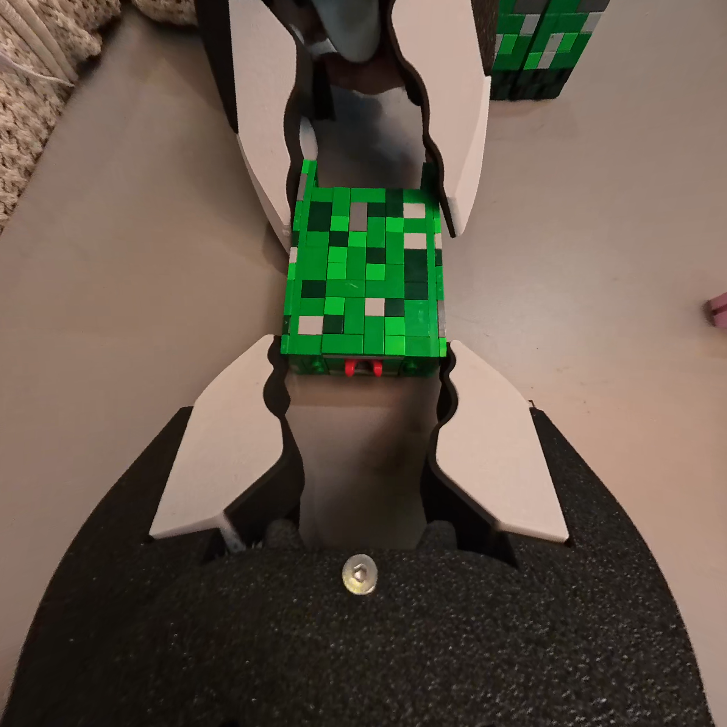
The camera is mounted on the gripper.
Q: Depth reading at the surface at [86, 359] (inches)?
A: 5.9in
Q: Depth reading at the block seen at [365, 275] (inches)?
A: 5.0in
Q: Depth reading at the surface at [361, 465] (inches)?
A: 5.4in
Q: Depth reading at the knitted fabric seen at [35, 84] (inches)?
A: 6.7in
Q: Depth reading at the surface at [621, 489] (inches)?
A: 5.3in
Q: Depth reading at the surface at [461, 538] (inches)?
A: 2.7in
